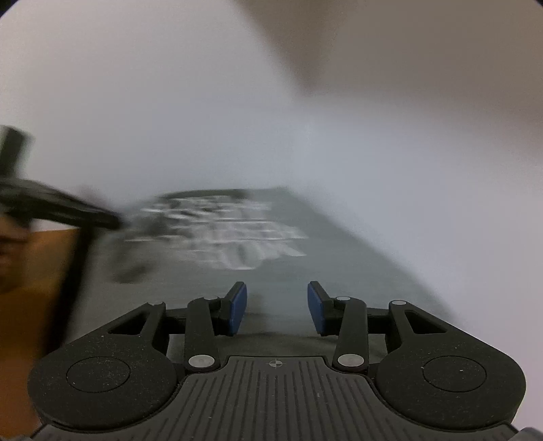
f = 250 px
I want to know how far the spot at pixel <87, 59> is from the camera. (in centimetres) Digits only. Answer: 23.5
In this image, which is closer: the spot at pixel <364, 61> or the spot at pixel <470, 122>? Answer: spot at pixel <470, 122>
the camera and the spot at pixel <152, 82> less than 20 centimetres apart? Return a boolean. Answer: False
